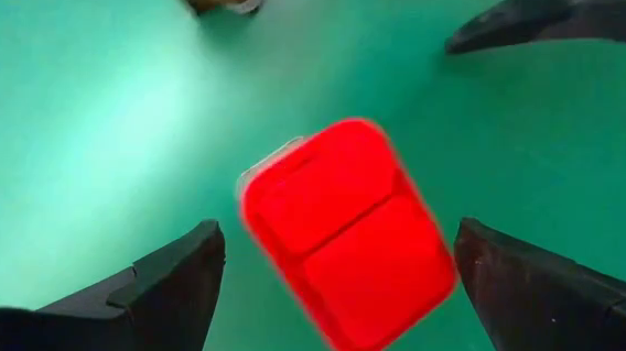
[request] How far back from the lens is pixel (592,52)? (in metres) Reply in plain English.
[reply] About 0.20 m from the camera.
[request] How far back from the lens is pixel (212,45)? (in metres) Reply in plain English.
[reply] About 0.15 m from the camera.
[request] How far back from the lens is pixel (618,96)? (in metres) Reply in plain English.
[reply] About 0.20 m from the camera.
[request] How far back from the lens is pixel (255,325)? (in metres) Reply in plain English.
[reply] About 0.16 m from the camera.
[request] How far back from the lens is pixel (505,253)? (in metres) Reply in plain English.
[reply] About 0.08 m from the camera.
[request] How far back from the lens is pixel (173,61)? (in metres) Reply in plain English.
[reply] About 0.15 m from the camera.
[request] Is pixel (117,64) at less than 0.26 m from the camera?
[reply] yes
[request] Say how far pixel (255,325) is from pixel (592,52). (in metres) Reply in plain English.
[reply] It comes to 0.23 m.
